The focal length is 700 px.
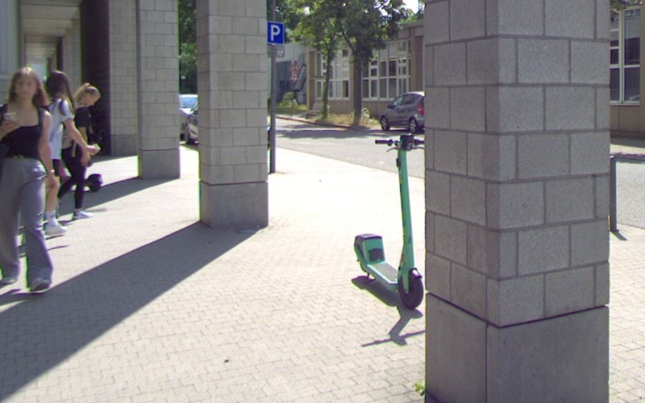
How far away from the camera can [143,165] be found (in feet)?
42.7

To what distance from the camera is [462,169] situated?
3.18 m

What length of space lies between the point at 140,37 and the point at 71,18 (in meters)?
21.8

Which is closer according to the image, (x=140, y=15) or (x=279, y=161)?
(x=140, y=15)

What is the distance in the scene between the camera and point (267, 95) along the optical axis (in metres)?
8.05

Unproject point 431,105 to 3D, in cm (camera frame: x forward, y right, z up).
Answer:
(338, 54, 45)

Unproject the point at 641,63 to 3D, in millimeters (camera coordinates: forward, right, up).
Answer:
(21020, 10194, 4177)

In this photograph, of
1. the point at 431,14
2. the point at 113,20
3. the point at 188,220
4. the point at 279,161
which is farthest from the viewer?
the point at 113,20

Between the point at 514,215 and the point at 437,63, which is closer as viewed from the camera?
the point at 437,63

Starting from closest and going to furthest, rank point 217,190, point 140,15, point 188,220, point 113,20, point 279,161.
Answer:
1. point 217,190
2. point 188,220
3. point 140,15
4. point 279,161
5. point 113,20

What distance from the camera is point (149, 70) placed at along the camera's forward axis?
1283 centimetres

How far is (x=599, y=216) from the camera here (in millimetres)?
9048

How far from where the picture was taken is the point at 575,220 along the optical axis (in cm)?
830

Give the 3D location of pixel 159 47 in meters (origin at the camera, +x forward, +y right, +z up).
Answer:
(12.82, -2.86, 2.66)

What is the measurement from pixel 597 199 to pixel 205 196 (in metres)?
5.79

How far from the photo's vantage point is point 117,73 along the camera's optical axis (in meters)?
17.9

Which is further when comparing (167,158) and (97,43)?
(97,43)

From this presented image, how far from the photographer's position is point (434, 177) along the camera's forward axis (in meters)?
3.42

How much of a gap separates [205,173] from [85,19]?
59.4ft

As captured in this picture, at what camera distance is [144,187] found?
11796 millimetres

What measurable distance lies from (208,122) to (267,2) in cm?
146

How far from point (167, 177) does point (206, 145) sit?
5304 millimetres

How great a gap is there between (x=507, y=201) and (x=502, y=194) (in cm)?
122
